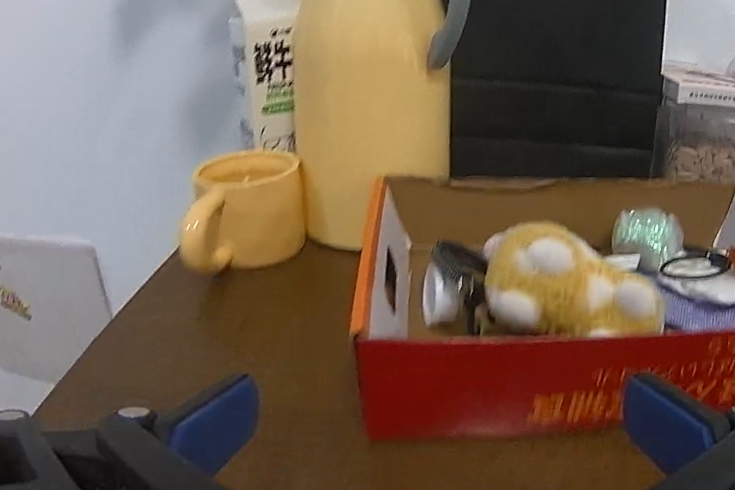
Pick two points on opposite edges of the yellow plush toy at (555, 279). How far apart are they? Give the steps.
True span ≈ 8.9 cm
Edges: (484, 279), (649, 279)
Span in the image = 649 − 484 = 165 px
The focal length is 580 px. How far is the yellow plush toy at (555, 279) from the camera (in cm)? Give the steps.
Distance = focal length × true span ÷ span in the image = 580 × 8.9 ÷ 165 = 31.3 cm
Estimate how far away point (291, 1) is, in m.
0.524
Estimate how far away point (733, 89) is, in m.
0.520
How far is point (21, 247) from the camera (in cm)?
84.8
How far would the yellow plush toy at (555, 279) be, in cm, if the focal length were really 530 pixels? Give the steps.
Distance = focal length × true span ÷ span in the image = 530 × 8.9 ÷ 165 = 28.6 cm
